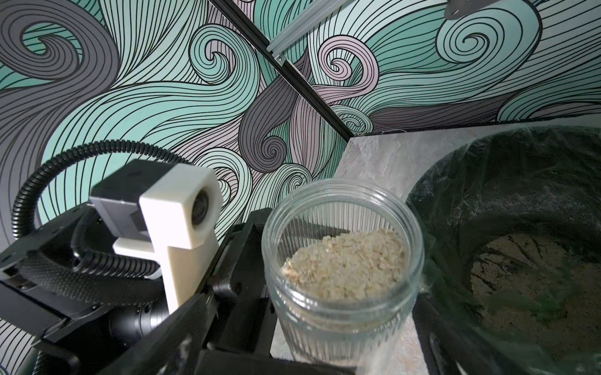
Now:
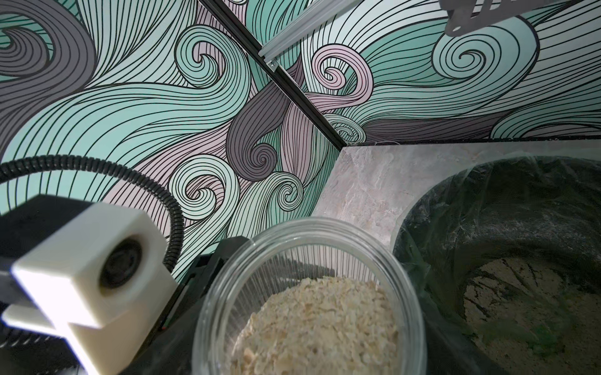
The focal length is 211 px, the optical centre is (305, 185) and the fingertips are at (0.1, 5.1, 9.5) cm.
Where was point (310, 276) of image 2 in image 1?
[329, 234]
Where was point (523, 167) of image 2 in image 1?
[519, 138]
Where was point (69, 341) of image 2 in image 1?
[161, 264]
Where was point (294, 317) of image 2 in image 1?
[324, 252]
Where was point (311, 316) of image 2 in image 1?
[337, 249]
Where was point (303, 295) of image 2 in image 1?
[328, 242]
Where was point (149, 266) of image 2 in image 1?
[212, 215]
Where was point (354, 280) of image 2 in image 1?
[367, 231]
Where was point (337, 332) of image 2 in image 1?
[359, 255]
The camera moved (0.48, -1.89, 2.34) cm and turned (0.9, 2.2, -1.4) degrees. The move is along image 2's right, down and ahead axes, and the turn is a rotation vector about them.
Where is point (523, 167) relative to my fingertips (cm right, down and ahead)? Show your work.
Match in image 1: (519, 138)
Lens distortion: small
With the camera's turn undone = (519, 138) rotated by (-0.9, -2.2, 1.4) degrees = (504, 148)
Parallax in x = 504 − 523 = -19 px
Pixels from centre = 504 − 305 = 199 px
Depth = (focal length × move right − pixels from centre × move ahead) ÷ parallax = (211 × 0.48 − 199 × 2.34) ÷ (-19) = (101.28 − 465.66) ÷ (-19) = -364.38 ÷ (-19) = 19.2 cm
Right of the camera = (x − centre x) × depth ÷ focal length = (523 − 305) × 19.2 ÷ 211 = 19.8 cm
Down from the camera = (y − centre y) × depth ÷ focal length = (167 − 185) × 19.2 ÷ 211 = -1.6 cm
From the fingertips = (right, down, depth) − fingertips = (19.8, -1.6, 19.2) − (0.1, 5.1, 9.5) = (19.7, -6.7, 9.7) cm
If I closed now, would that point be between the fingertips? no
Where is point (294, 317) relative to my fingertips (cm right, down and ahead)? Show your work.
Match in image 1: (324, 252)
Lens distortion: small
With the camera's turn undone = (324, 252) rotated by (-0.9, -2.2, 1.4) degrees = (314, 256)
Parallax in y = 256 − 317 = -61 px
Pixels from centre = 256 − 185 = 71 px
Depth = (focal length × move down − pixels from centre × move ahead) ÷ parallax = (211 × (-1.89) − 71 × 2.34) ÷ (-61) = (-398.79 − 166.14) ÷ (-61) = -564.93 ÷ (-61) = 9.3 cm
Right of the camera ≈ -0.5 cm
Down from the camera ≈ 5.4 cm
From the fingertips = (right, down, depth) − fingertips = (-0.5, 5.4, 9.3) − (0.1, 5.1, 9.5) = (-0.6, 0.3, -0.2) cm
If I closed now, would that point be between the fingertips? yes
